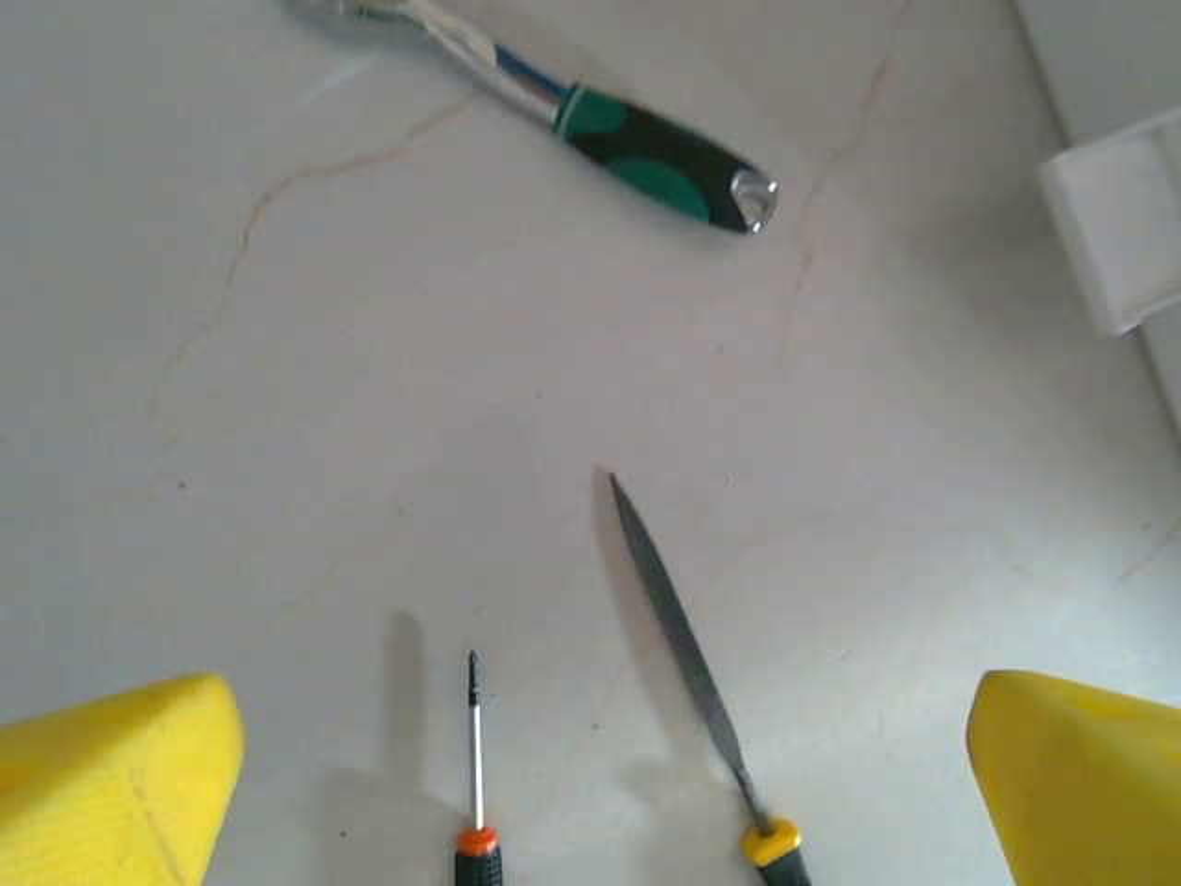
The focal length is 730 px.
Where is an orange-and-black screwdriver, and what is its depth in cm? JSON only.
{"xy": [477, 853], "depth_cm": 19.6}
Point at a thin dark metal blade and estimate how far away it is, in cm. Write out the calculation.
Location: (654, 576)
Edge pixels: (611, 477), (765, 833)
Size in pixels = √((765 − 611)² + (833 − 477)²) = 388 px
Physical size ≈ 11.4 cm
Depth = focal length × physical size ÷ size in pixels = 730 × 11.4 ÷ 388 = 21.4 cm
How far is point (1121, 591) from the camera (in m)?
0.235
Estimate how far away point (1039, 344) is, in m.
0.231
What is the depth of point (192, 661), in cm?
19.4
